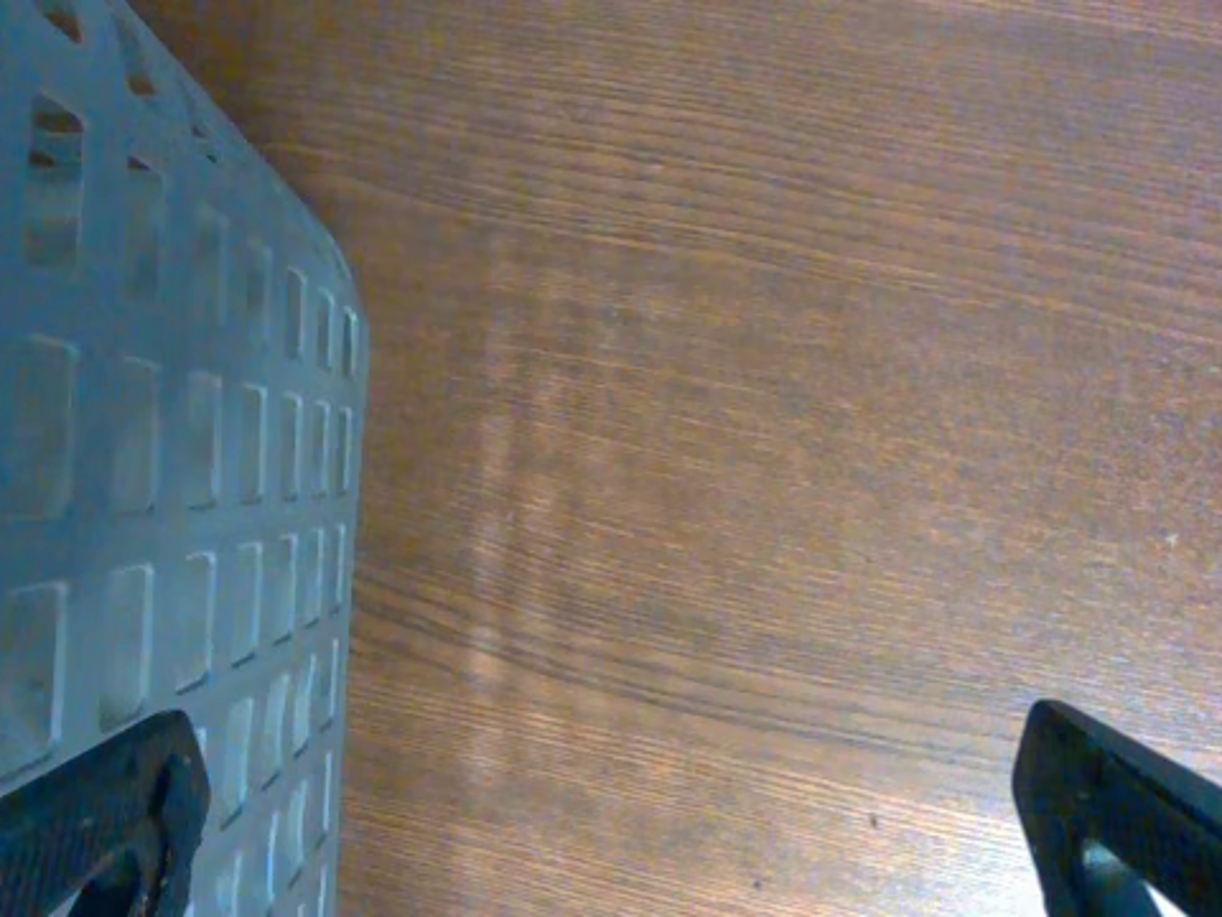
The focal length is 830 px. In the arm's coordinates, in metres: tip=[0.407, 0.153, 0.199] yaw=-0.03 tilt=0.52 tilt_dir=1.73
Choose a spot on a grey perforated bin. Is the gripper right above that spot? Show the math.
Grey perforated bin: at (85, 340)
Going straight down, the gripper lands at: (674, 582)
Offset right in the picture ~ -0.087 m
Offset up in the picture ~ 0.053 m
Picture right, in the arm's axes = (cos(yaw), sin(yaw)) = (cos(-0.03), sin(-0.03)) = (1.000, -0.030)
Picture up, in the arm's axes = (-sin(yaw), cos(yaw)) = (0.030, 1.000)
Move = offset right * picture right + offset up * picture up = -0.087 * (1.000, -0.030) + 0.053 * (0.030, 1.000) = (-0.085, 0.056) m
Target = tip + move = (0.407, 0.153) + (-0.085, 0.056) = (0.322, 0.209) m
Distance to move = sqrt((-0.085)**2 + 0.056**2) = 0.102 m
Lined up (within 0.02 m)? 0.102 >= 0.02, so no
